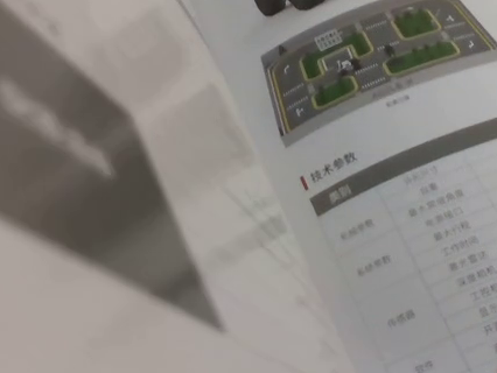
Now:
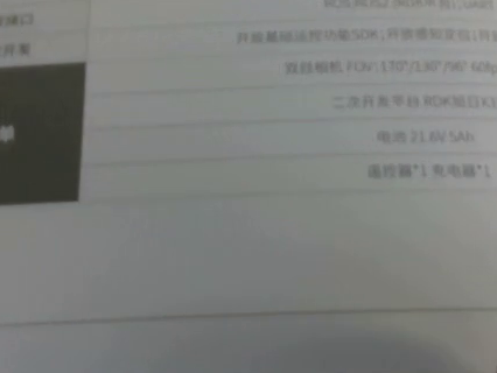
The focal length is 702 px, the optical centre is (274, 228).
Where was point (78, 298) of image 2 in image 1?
out of view
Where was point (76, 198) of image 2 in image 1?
out of view
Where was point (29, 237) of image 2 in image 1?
out of view
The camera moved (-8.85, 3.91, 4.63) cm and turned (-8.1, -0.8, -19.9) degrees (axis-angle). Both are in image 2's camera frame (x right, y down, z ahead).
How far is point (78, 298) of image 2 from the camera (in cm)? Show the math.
Match in image 1: out of view, so can't triangulate
Depth by eye ≈ 13.8 cm
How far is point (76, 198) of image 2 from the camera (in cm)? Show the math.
Match in image 1: out of view, so can't triangulate
Depth by eye ≈ 14.5 cm
